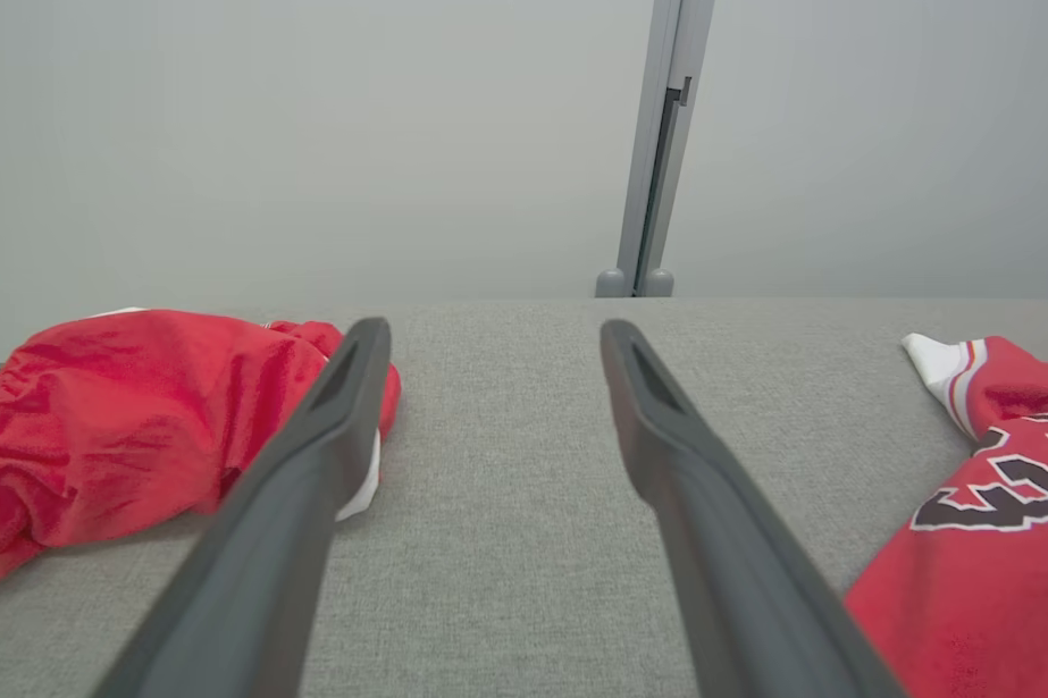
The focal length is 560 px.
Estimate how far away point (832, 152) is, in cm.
72.9
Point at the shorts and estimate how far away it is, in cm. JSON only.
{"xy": [72, 426], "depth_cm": 24.8}
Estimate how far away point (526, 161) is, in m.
0.72
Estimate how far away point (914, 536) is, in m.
0.25
